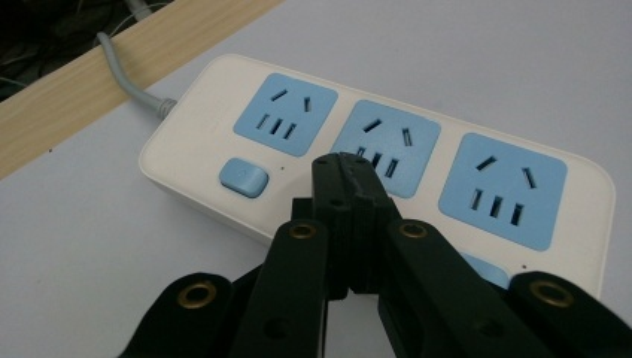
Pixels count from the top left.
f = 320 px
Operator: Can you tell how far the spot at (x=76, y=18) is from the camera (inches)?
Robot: ~49.0 in
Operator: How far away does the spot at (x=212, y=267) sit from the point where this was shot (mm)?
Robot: ~138 mm
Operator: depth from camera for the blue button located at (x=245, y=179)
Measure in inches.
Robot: ~4.7 in
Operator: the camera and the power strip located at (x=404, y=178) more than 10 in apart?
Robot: No
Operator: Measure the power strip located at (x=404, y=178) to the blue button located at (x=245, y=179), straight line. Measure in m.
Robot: ~0.057 m
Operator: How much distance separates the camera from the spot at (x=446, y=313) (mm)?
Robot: ~52 mm
